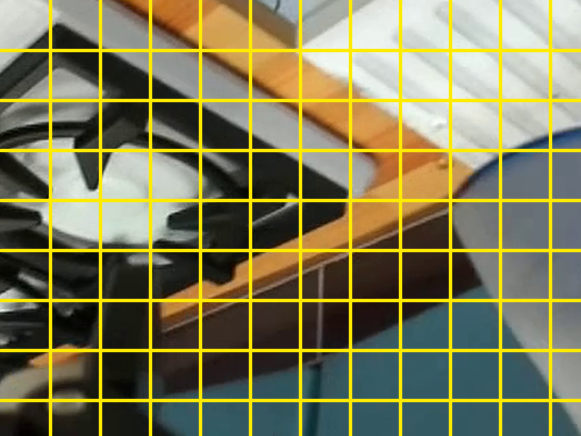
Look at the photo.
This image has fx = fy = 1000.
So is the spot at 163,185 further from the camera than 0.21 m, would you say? Yep.
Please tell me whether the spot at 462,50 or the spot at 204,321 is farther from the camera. The spot at 204,321.
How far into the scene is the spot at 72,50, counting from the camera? 0.343 m.
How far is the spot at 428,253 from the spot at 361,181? 0.054 m.
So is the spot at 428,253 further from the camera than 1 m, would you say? Nope.
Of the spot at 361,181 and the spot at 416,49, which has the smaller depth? The spot at 416,49.
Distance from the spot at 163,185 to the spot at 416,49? 0.114 m.
